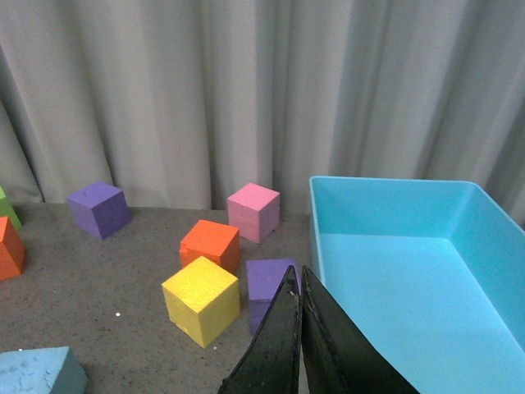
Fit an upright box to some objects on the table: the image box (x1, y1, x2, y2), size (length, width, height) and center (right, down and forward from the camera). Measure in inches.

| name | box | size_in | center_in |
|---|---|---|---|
| yellow cube | [162, 257, 240, 348] | [2.3, 2.3, 2.7] | [-2.6, 4.8, 14.4] |

